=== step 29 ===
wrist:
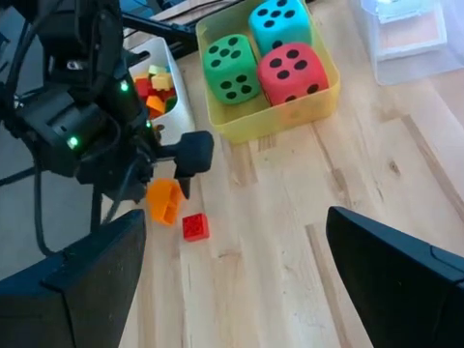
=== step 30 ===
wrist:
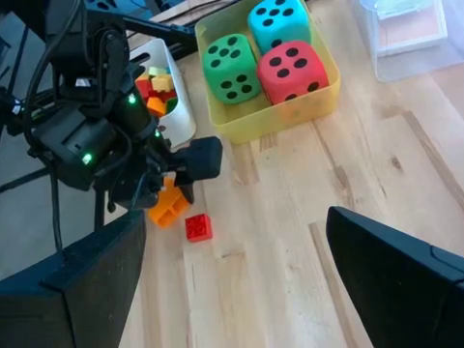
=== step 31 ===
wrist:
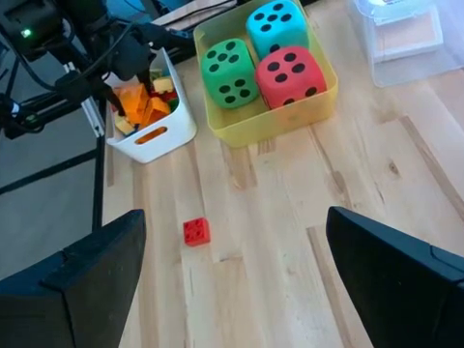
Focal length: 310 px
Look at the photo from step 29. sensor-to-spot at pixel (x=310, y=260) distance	389 millimeters
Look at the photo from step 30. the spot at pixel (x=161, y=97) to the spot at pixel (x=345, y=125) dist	305 millimeters
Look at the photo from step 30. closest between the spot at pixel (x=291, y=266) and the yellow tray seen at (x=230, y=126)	the spot at pixel (x=291, y=266)
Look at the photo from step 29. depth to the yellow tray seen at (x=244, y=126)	464 millimeters
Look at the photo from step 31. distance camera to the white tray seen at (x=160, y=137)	502 millimeters
